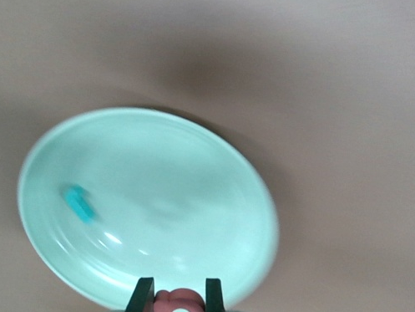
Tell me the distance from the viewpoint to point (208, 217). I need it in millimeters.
approx. 259 mm
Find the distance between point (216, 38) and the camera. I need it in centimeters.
approx. 20.6 cm
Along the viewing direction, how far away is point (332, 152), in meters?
approx. 0.234 m
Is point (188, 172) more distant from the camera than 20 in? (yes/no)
no
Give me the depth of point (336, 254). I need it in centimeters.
approx. 27.4 cm
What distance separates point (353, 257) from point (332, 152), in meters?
approx. 0.104 m
